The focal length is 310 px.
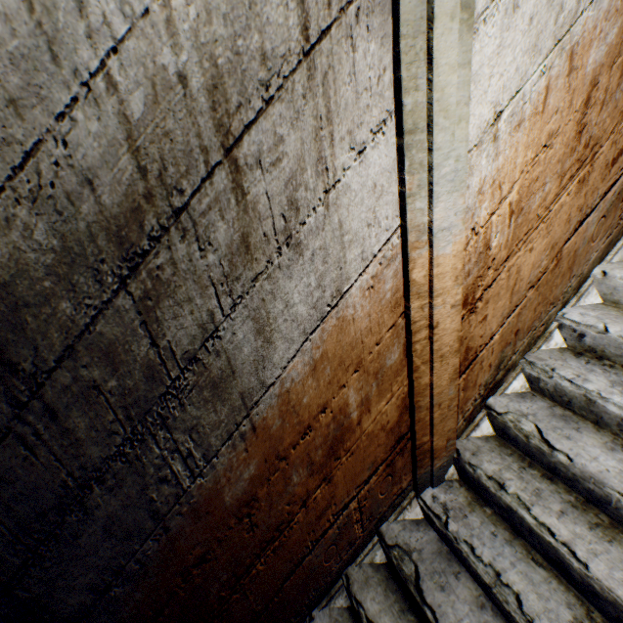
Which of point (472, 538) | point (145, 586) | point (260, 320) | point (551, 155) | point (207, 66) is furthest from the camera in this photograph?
point (472, 538)

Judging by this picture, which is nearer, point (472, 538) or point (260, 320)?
point (260, 320)

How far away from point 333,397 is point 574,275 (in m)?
1.46

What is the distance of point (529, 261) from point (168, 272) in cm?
152

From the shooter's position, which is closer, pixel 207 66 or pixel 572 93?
pixel 207 66

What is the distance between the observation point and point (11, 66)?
0.49m

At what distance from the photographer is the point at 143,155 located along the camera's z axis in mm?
672

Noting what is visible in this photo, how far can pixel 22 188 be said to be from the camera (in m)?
0.58

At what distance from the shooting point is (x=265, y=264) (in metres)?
0.92

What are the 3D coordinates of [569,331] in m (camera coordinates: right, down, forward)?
(1.37, 0.10, 1.65)

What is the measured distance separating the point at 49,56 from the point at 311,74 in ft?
1.76

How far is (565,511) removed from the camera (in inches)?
51.9

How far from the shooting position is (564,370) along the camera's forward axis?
155cm

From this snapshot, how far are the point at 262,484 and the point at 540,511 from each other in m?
1.19

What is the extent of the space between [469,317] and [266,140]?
3.67 feet

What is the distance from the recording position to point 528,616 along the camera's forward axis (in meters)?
1.19

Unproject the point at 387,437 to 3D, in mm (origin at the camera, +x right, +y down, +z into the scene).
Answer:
(354, 584, 1448)

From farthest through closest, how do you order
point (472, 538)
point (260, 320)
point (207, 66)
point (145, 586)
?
point (472, 538), point (145, 586), point (260, 320), point (207, 66)

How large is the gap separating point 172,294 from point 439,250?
0.88m

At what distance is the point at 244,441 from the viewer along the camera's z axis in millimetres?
1108

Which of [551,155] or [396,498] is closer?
[551,155]

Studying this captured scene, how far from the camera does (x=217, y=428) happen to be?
1045mm

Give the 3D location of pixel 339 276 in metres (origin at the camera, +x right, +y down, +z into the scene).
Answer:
(0.09, -0.12, 1.04)
